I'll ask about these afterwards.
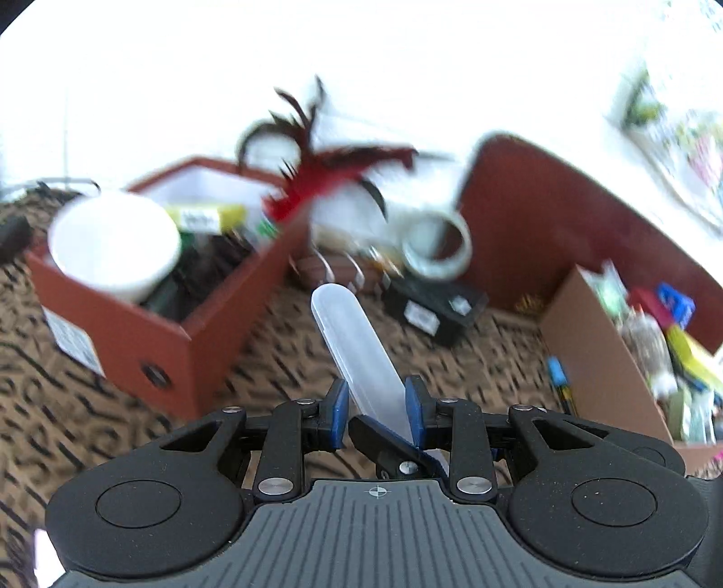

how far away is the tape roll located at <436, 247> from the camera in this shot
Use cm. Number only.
46

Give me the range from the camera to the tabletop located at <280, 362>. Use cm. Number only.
31

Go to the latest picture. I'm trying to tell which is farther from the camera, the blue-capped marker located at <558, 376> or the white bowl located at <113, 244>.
blue-capped marker

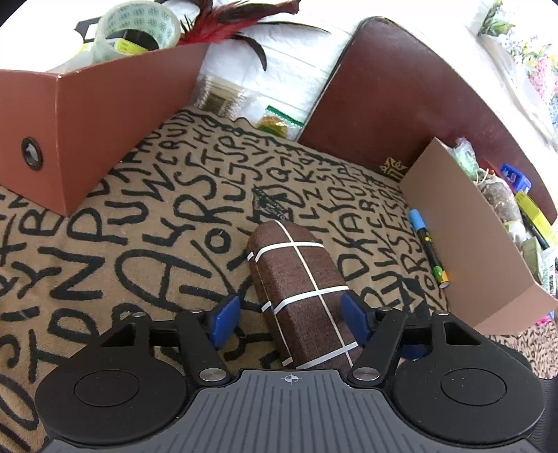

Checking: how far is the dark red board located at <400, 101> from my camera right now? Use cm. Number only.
35

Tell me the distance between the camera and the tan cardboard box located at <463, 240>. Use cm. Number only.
29

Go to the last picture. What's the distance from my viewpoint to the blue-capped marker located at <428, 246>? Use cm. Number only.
33

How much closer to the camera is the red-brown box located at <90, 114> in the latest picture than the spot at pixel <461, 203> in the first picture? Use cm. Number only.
29

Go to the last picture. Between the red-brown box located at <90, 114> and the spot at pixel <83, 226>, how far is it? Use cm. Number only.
8

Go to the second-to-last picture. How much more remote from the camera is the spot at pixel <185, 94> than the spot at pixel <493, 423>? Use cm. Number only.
23

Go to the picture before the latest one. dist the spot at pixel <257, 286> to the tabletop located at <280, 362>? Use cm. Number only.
8

